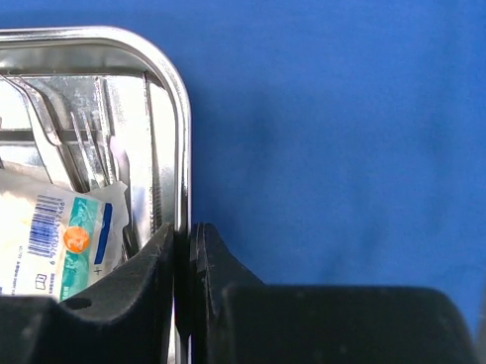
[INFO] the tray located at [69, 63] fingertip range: 0.08 m
